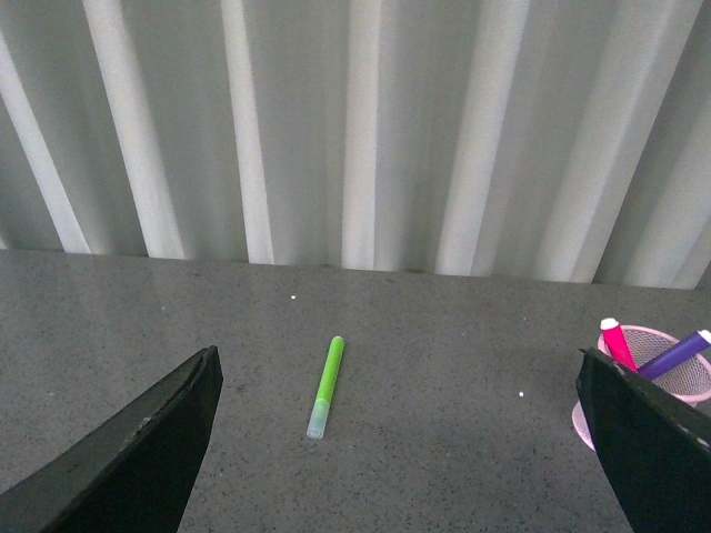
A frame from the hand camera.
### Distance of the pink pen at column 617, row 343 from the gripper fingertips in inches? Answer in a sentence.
From the end effector fingertips to the pink pen at column 617, row 343 it is 13.8 in.

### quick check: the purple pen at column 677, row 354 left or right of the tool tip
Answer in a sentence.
Aligning the TCP with the purple pen at column 677, row 354 requires a shift to the right.

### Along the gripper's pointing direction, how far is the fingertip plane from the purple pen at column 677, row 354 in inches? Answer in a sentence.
The purple pen at column 677, row 354 lies ahead of the gripper tips, along the gripper axis, by 7.8 in.

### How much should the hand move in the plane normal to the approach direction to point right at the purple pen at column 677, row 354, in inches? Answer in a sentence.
To center the purple pen at column 677, row 354 on the tool axis, the gripper moves 10.0 in right and 6.6 in down.

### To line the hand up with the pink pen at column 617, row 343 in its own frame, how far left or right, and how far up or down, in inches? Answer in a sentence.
The in-plane displacement from the gripper axis to the pink pen at column 617, row 343 amounts to 8.5 in right and 6.7 in down.

